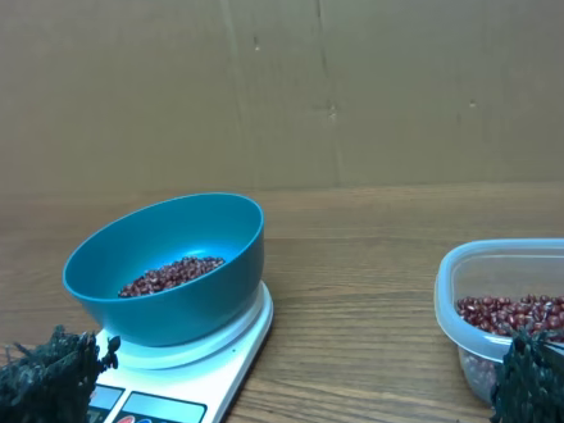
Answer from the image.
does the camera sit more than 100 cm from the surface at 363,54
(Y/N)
N

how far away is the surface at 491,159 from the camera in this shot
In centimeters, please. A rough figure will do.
56 cm

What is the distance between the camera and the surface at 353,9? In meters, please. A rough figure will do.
0.54 m

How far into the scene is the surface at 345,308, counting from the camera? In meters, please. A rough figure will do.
0.39 m

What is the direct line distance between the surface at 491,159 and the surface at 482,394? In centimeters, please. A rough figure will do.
38 cm

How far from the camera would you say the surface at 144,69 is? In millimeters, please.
682 mm

